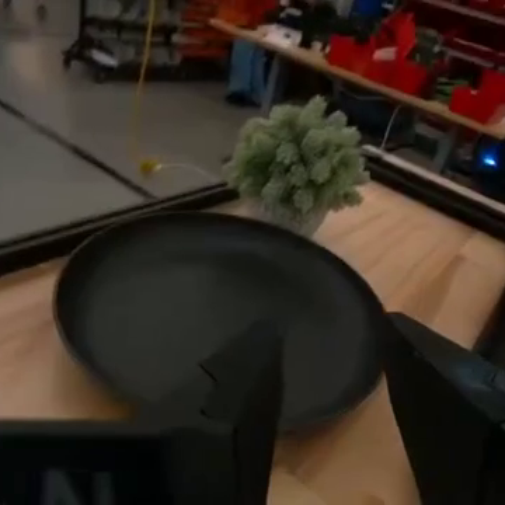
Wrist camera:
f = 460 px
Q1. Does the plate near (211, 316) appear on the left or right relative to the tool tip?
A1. Left.

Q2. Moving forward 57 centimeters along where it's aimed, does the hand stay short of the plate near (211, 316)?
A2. No.

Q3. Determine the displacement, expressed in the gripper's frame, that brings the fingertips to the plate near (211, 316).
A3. 8.2 centimeters to the left; 11.8 centimeters down; 23.8 centimeters forward.

